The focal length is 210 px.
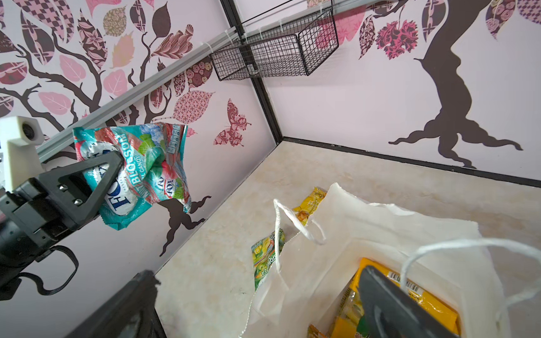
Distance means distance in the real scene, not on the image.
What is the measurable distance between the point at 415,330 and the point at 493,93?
60.8 centimetres

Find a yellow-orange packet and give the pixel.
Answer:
(420, 301)

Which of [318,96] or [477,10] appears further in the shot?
[318,96]

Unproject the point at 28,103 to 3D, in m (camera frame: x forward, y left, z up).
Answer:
(0.430, 0.546, 0.138)

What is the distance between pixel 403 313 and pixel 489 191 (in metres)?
0.605

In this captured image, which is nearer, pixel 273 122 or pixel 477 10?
pixel 477 10

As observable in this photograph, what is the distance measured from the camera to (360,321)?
0.363m

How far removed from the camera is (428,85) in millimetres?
522

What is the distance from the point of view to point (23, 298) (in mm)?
506

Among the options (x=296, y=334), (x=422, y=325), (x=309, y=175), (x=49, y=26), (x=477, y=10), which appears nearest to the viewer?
(x=422, y=325)

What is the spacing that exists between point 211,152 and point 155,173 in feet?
1.733

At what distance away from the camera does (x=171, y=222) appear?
0.729 m

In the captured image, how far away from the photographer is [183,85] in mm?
655

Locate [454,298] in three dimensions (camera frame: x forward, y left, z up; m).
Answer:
(0.306, -0.244, -0.161)

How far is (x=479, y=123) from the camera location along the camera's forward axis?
508mm

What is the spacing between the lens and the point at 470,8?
15.77 inches

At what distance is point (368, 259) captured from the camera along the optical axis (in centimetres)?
39.4

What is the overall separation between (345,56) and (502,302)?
568 mm
